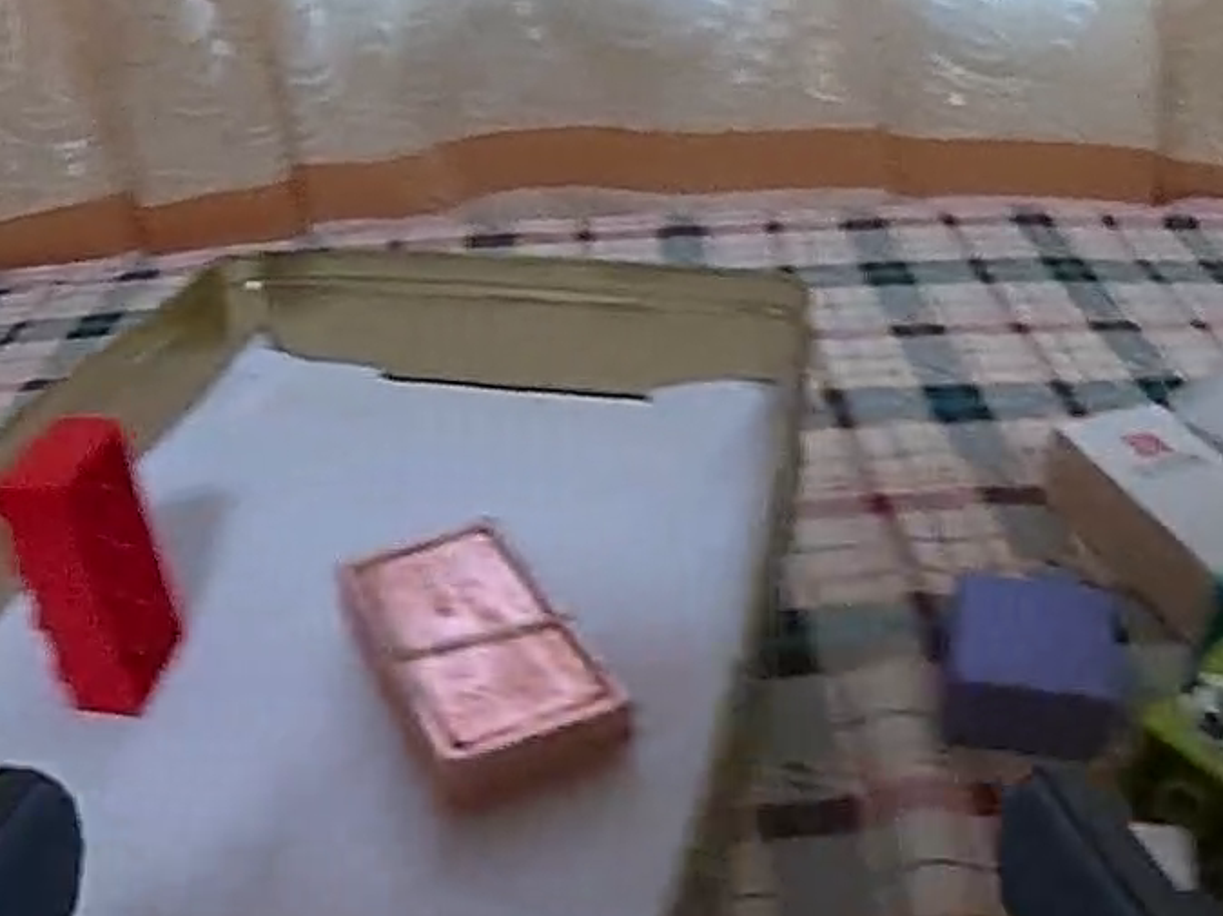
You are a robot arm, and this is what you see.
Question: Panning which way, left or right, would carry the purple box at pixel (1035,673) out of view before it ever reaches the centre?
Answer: left

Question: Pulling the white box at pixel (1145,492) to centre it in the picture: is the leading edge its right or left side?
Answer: left

